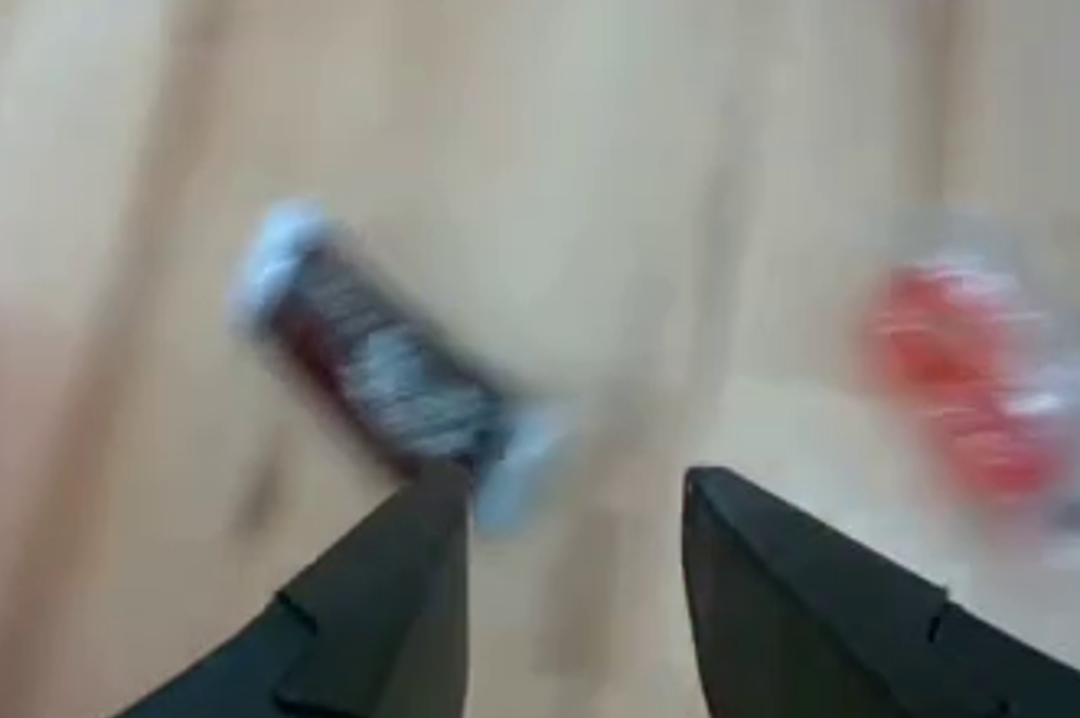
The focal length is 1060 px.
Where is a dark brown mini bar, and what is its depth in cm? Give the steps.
Position in the image: (380, 370)
Endpoints: (347, 419), (432, 320)
Apparent size = √((432 − 347)² + (419 − 320)²) = 130 px
Actual size ≈ 2.5 cm
Depth = focal length × actual size / apparent size = 1060 × 2.5 / 130 = 20.4 cm
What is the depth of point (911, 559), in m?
0.196
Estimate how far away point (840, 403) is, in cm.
20.6
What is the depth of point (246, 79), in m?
0.243
